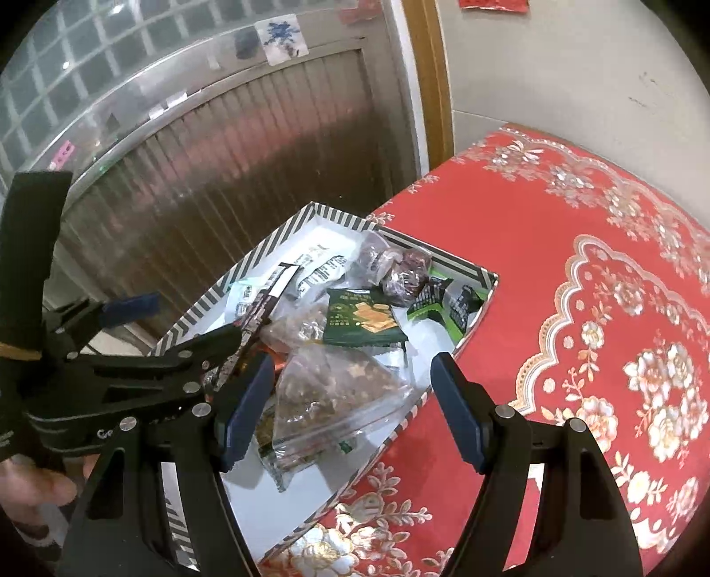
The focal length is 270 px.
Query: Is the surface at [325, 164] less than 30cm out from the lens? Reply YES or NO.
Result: NO
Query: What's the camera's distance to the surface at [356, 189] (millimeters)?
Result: ~564mm
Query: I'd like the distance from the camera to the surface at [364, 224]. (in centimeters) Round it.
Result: ~27cm
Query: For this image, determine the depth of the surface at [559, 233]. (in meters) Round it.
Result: ~0.24m
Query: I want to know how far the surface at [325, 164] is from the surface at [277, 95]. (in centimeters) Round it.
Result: ~17cm
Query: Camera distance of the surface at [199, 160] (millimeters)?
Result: ~321mm
